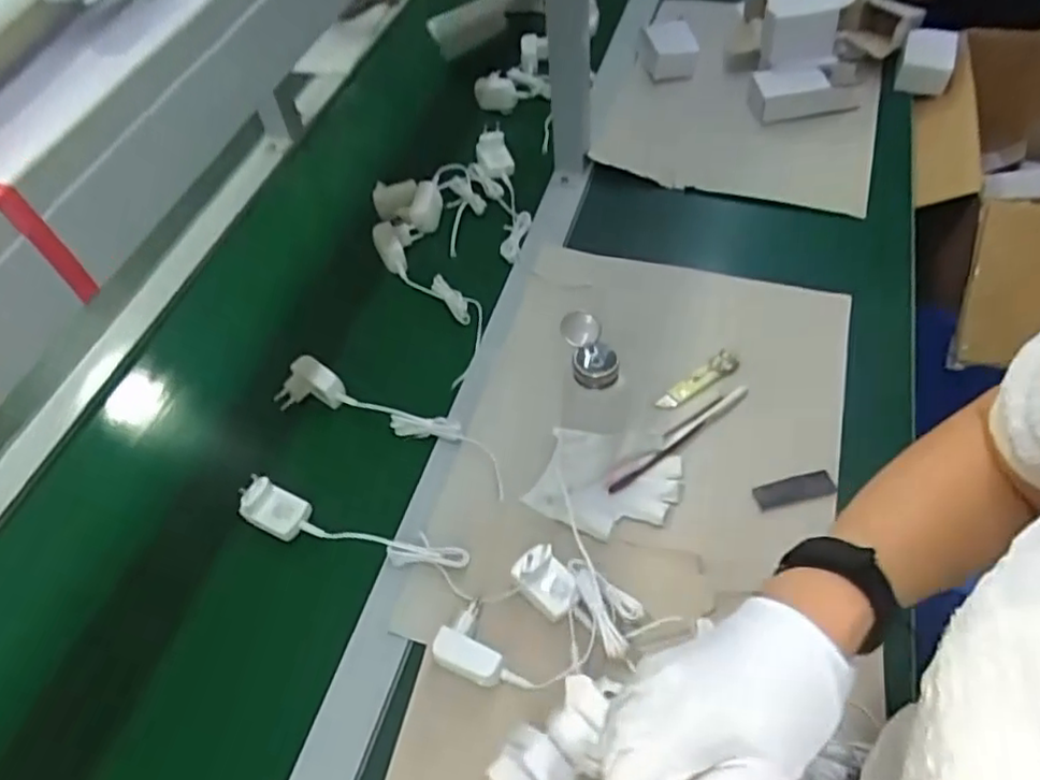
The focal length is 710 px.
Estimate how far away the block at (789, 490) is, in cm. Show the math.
Opposite edges: (754, 500), (833, 480)
Physical size ~ 7.5 cm
Apparent size = sqrt((833 - 754)**2 + (500 - 480)**2) = 81 px
Distance = focal length * physical size / apparent size = 710 * 7.5 / 81 = 65.7 cm
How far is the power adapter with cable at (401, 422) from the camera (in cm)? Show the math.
Opposite edges: (285, 378), (498, 466)
Physical size ~ 23.9 cm
Apparent size = sqrt((498 - 285)**2 + (466 - 378)**2) = 230 px
Distance = focal length * physical size / apparent size = 710 * 23.9 / 230 = 73.8 cm
